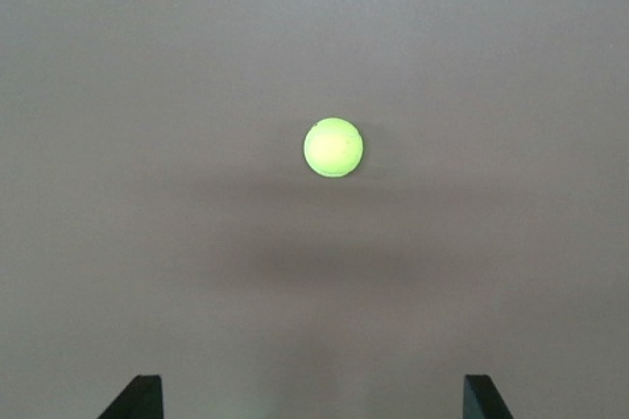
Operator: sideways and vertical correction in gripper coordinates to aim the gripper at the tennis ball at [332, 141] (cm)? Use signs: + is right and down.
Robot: (-0.6, -8.0)
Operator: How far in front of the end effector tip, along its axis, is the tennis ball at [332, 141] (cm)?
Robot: 39.7
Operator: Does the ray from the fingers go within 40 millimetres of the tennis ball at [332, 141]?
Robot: no
